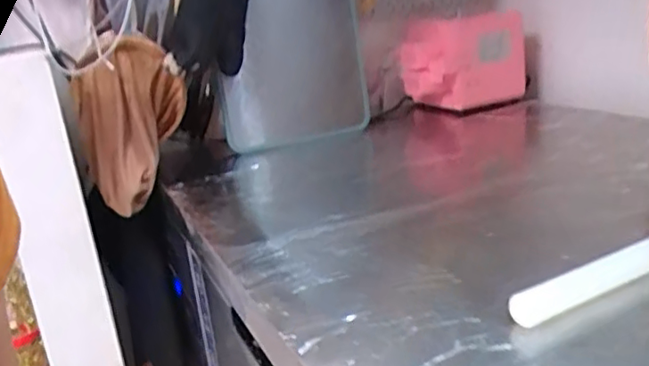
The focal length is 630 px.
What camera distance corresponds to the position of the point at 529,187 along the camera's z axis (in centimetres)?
84.1

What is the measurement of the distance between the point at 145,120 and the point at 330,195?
35.8 cm

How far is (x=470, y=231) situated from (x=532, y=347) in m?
0.25

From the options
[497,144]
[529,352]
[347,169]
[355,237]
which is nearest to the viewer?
[529,352]

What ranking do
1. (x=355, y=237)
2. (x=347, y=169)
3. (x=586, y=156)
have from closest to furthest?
(x=355, y=237) < (x=586, y=156) < (x=347, y=169)

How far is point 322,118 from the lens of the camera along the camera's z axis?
4.608ft

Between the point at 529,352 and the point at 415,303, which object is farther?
the point at 415,303

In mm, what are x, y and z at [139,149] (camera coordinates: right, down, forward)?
(-327, -59, 1115)

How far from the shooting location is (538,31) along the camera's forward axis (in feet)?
5.13

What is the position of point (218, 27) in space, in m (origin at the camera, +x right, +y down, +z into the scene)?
(-0.199, -0.293, 1.188)

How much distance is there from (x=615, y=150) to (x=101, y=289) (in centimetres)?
86.9

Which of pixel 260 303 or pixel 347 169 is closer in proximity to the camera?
pixel 260 303

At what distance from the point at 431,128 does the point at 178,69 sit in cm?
58.1

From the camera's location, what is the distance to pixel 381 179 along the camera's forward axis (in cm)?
105.4

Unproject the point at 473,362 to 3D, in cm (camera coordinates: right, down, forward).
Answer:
(10.8, 13.0, 45.7)

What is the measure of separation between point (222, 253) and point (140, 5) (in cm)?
79.4

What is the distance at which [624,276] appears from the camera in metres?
0.54

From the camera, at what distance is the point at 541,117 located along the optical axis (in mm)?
1212

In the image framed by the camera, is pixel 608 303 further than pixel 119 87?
No

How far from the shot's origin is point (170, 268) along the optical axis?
49.61 inches

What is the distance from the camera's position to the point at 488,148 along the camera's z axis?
1.23 metres

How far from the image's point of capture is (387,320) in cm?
53.4

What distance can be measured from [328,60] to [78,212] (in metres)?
0.62
